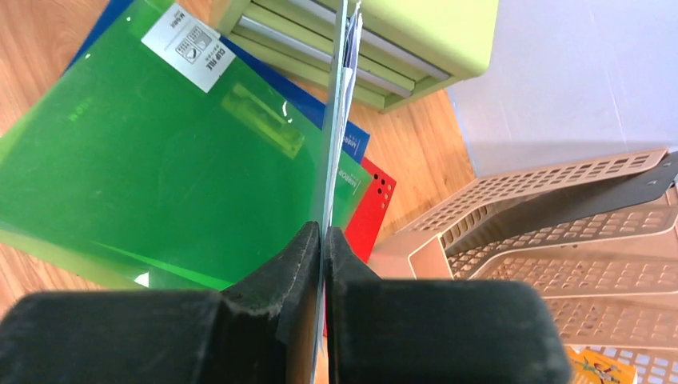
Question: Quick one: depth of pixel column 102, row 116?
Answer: approximately 29.6 centimetres

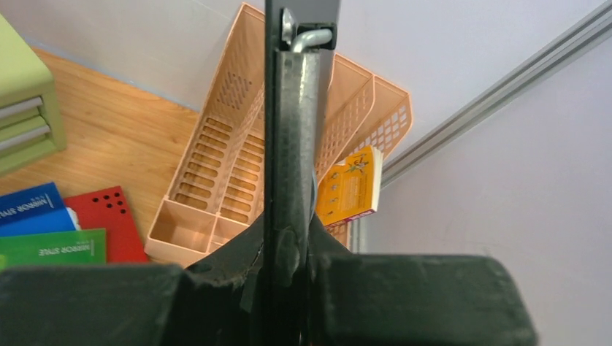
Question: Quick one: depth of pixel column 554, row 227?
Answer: approximately 39.9 centimetres

